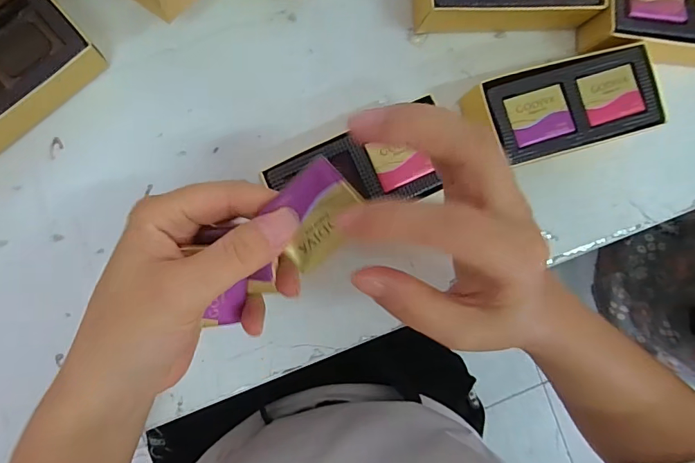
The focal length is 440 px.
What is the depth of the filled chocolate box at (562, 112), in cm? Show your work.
Opposite edges: (461, 113), (651, 64)
Physical span ≈ 12.8 cm
Span in the image = √((651 - 461)² + (113 - 64)²) = 196 px
Distance from the camera = focal length × physical span / span in the image = 440 × 12.8 / 196 = 28.7 cm
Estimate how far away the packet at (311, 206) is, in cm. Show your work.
Opposite edges: (289, 257), (359, 194)
Physical span ≈ 3.8 cm
Span in the image = √((359 - 289)² + (257 - 194)²) = 94 px
Distance from the camera = focal length × physical span / span in the image = 440 × 3.8 / 94 = 17.8 cm
